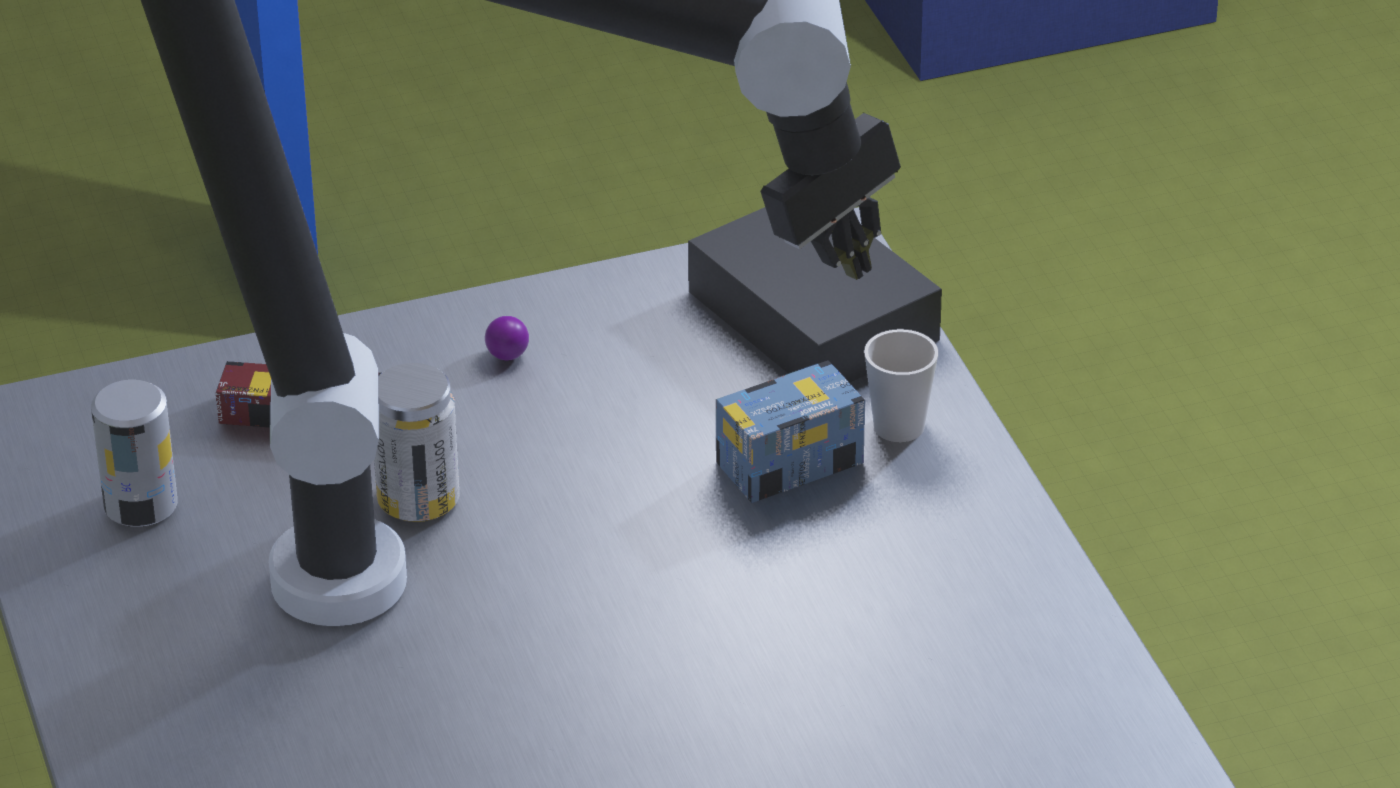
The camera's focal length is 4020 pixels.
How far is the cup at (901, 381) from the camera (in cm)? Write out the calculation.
Actual span ≈ 10.1 cm
Opposite edges: (901, 330), (901, 441)
Span in the image = 441 − 330 = 111 px
Depth = focal length × actual span / span in the image = 4020 × 10.1 / 111 = 365.8 cm
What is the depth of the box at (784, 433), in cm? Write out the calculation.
Actual span ≈ 14.2 cm
Opposite edges: (716, 457), (864, 406)
Span in the image = √((864 − 716)² + (457 − 406)²) = 157 px
Depth = focal length × actual span / span in the image = 4020 × 14.2 / 157 = 363.6 cm
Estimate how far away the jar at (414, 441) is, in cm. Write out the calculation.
Actual span ≈ 14.3 cm
Opposite edges: (410, 363), (419, 521)
Span in the image = √((419 − 410)² + (521 − 363)²) = 158 px
Depth = focal length × actual span / span in the image = 4020 × 14.3 / 158 = 363.8 cm
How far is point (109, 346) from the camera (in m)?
5.19
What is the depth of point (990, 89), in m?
5.64
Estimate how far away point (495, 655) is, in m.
3.45
